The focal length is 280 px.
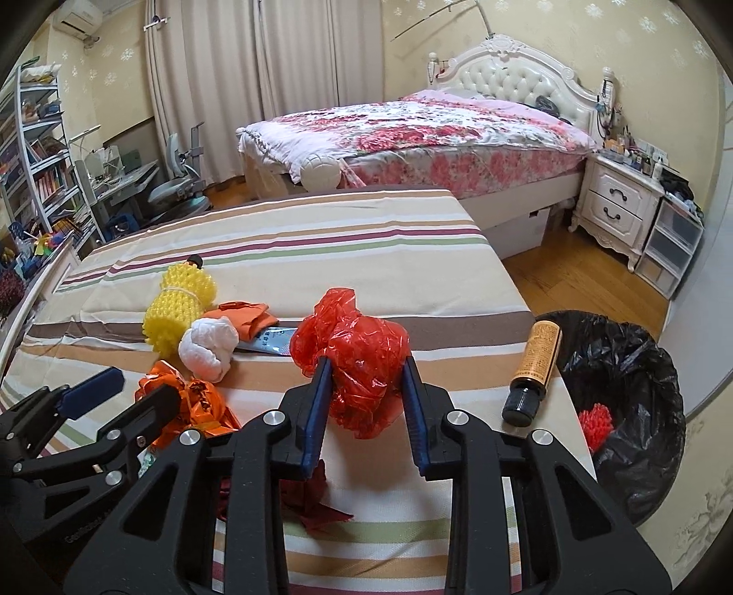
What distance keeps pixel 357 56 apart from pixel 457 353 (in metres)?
3.297

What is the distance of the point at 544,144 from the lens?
91.1 centimetres

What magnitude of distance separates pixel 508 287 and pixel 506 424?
12.0cm

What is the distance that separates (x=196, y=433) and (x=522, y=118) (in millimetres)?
1809

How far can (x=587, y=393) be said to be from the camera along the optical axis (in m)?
0.250

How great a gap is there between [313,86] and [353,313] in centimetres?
305.3

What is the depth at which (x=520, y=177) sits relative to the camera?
3.103ft

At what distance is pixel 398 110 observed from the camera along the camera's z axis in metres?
1.331

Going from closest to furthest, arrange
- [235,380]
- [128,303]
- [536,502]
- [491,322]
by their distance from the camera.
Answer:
[536,502] → [235,380] → [491,322] → [128,303]

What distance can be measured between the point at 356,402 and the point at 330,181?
0.559 metres

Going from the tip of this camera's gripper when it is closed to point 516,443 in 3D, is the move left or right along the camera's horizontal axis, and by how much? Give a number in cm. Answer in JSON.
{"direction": "right", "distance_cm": 4.3}

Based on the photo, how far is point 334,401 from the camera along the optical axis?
0.366 ft

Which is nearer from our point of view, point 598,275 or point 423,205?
point 423,205

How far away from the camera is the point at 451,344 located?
17.9 centimetres

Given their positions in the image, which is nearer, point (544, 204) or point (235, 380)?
point (235, 380)

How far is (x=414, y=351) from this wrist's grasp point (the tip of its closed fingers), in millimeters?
57

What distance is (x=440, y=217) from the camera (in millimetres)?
310

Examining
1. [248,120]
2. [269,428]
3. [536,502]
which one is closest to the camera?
[536,502]

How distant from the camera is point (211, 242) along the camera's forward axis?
32.0 centimetres

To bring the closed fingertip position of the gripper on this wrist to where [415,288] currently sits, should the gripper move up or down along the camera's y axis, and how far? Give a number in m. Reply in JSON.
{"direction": "up", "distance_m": 0.042}

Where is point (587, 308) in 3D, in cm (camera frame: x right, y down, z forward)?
(98.3, 5.6, 98.6)

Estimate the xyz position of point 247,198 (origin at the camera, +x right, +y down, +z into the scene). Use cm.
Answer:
(-104.5, -84.5, 219.9)

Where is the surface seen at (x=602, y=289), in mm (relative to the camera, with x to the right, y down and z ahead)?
(1180, -33, 1059)

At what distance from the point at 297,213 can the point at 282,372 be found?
0.239 meters

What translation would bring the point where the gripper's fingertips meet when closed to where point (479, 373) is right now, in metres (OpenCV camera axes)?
(0.068, 0.012, 0.031)

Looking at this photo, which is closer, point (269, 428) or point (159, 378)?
point (269, 428)

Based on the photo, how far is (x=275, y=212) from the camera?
14.34 inches
